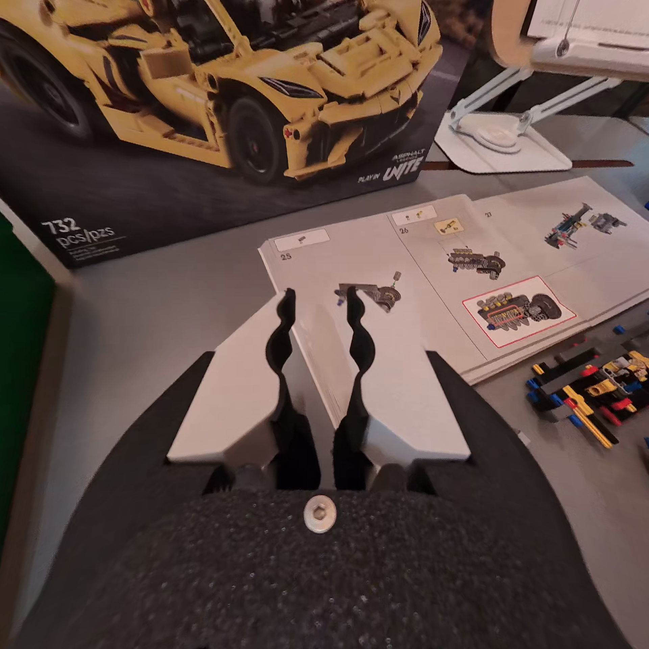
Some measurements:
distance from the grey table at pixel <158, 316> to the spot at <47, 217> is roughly 0.09 meters
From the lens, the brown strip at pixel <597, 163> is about 0.46 meters away.
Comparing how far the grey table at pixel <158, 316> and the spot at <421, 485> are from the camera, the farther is the grey table at pixel <158, 316>.
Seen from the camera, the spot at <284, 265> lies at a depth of 0.25 meters.
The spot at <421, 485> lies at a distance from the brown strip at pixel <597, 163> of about 0.66 meters.
